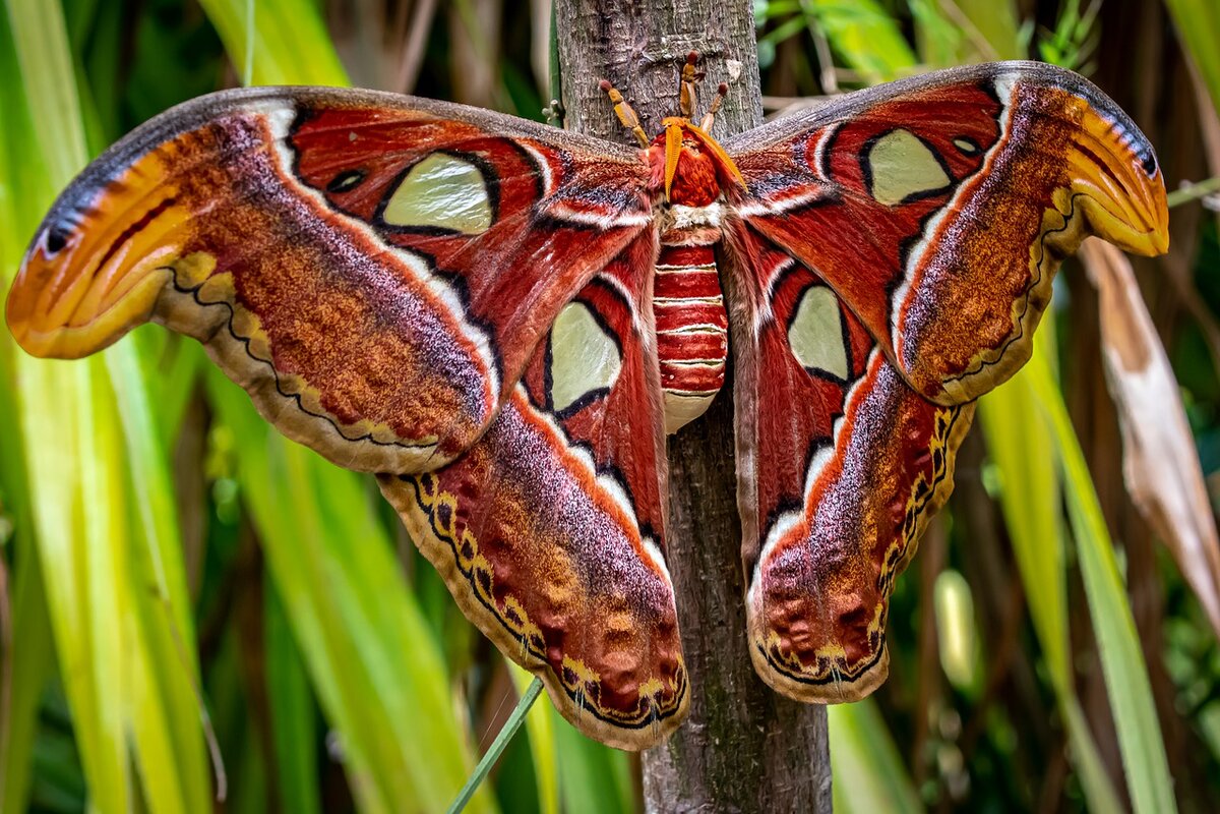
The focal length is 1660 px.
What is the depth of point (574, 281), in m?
0.32
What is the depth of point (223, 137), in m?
0.30
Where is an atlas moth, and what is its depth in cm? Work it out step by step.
Location: (614, 331)
Opposite edges: (7, 305), (1160, 245)
Span in pixels = √((1160 − 7)² + (305 − 245)²) = 1155 px
True span ≈ 22.5 cm
Depth = focal length × true span ÷ span in pixels = 1660 × 22.5 ÷ 1155 = 32.3 cm
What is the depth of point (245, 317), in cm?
30.0
